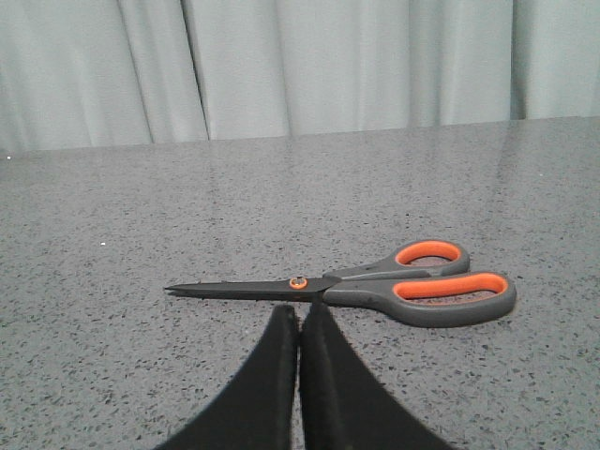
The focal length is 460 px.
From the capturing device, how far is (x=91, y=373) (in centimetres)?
22.5

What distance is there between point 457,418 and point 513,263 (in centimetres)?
13.7

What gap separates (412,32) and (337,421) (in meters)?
0.57

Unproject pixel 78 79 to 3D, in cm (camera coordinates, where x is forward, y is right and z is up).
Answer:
(55.2, -26.3, 15.1)

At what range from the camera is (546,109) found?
2.004ft

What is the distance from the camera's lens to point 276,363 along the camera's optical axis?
8.4cm

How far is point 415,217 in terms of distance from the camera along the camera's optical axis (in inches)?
14.31

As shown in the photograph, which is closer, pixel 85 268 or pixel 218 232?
pixel 85 268

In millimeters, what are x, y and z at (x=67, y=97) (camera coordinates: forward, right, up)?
(562, -282, 131)

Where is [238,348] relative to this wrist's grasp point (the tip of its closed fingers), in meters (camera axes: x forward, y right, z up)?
(0.119, -0.031, -0.039)

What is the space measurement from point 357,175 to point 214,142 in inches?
8.39

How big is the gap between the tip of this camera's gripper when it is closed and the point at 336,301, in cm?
14.9

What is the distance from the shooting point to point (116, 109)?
568 millimetres

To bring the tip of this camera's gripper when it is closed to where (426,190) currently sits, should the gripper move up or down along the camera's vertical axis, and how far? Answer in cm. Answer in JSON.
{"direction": "up", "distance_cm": 4.7}

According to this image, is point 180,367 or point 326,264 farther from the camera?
point 326,264

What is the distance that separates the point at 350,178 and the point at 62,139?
0.38 metres

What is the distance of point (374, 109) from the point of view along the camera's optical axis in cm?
58.8

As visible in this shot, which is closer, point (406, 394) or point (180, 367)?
point (406, 394)

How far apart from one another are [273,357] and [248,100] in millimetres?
516

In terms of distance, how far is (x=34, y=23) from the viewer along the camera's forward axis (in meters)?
0.53

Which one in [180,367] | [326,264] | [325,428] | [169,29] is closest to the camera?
[325,428]

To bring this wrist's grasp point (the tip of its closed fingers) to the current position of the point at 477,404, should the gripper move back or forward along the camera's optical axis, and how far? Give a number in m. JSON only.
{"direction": "forward", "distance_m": 0.081}

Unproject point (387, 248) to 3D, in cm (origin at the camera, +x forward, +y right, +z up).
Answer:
(32.2, 6.1, -3.0)

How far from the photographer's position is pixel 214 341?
0.24 m

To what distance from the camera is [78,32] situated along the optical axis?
0.53 meters

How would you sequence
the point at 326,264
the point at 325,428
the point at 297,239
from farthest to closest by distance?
the point at 297,239 > the point at 326,264 > the point at 325,428

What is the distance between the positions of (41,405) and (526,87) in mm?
622
